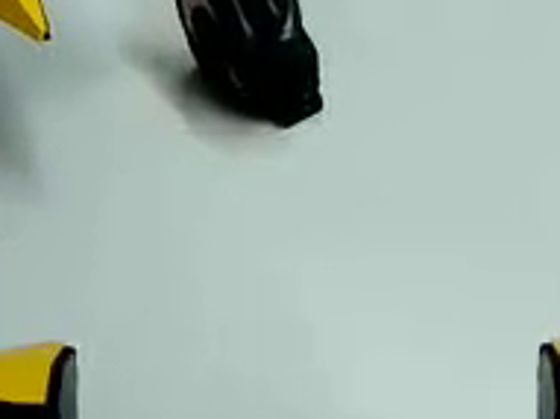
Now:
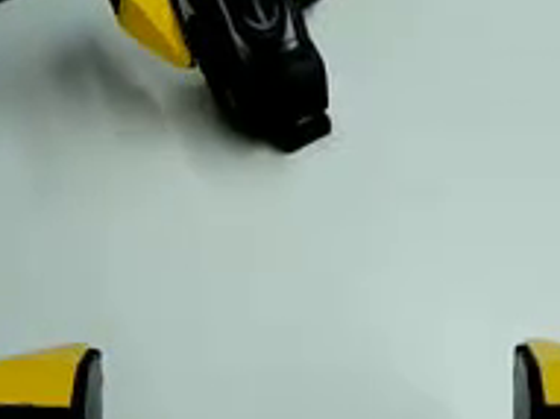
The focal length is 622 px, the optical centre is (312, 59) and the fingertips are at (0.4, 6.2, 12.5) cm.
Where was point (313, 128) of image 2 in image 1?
[310, 105]
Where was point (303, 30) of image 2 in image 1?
[299, 21]
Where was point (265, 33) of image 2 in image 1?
[273, 22]
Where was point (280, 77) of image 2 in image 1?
[280, 61]
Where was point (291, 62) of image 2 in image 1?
[290, 49]
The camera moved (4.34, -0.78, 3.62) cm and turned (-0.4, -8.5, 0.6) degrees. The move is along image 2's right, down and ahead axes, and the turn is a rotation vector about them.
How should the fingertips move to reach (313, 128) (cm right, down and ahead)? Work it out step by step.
Same point in image 1: (310, 105)
Lens distortion: small
With the camera's turn undone = (310, 105) rotated by (0.4, 8.5, -0.6) degrees = (403, 101)
Parallax in x = 403 − 313 = 90 px
Pixels from centre = 403 − 312 = 91 px
Depth = (focal length × move right − pixels from centre × move ahead) ÷ parallax = (622 × 4.34 − 91 × 3.62) ÷ 90 = (2699.48 − 329.42) ÷ 90 = 2370.06 ÷ 90 = 26.3 cm
Right of the camera = (x − centre x) × depth ÷ focal length = (313 − 312) × 26.3 ÷ 622 = 0.0 cm
Down from the camera = (y − centre y) × depth ÷ focal length = (128 − 59) × 26.3 ÷ 622 = 2.9 cm
From the fingertips = (right, down, depth) − fingertips = (0.0, 2.9, 26.3) − (0.4, 6.2, 12.5) = (-0.4, -3.3, 13.8) cm
Between the fingers? no
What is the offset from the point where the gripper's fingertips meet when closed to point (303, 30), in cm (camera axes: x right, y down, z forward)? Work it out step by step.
Same point in image 1: (299, 21)
Lens distortion: small
With the camera's turn undone = (299, 21) rotated by (0.4, 8.5, -0.6) degrees = (391, 16)
Parallax in x = 391 − 303 = 88 px
Pixels from centre = 391 − 312 = 79 px
Depth = (focal length × move right − pixels from centre × move ahead) ÷ parallax = (622 × 4.34 − 79 × 3.62) ÷ 88 = (2699.48 − 285.98) ÷ 88 = 2413.5 ÷ 88 = 27.4 cm
Right of the camera = (x − centre x) × depth ÷ focal length = (303 − 312) × 27.4 ÷ 622 = -0.4 cm
Down from the camera = (y − centre y) × depth ÷ focal length = (30 − 59) × 27.4 ÷ 622 = -1.3 cm
From the fingertips = (right, down, depth) − fingertips = (-0.4, -1.3, 27.4) − (0.4, 6.2, 12.5) = (-0.8, -7.5, 14.9) cm
Between the fingers? no
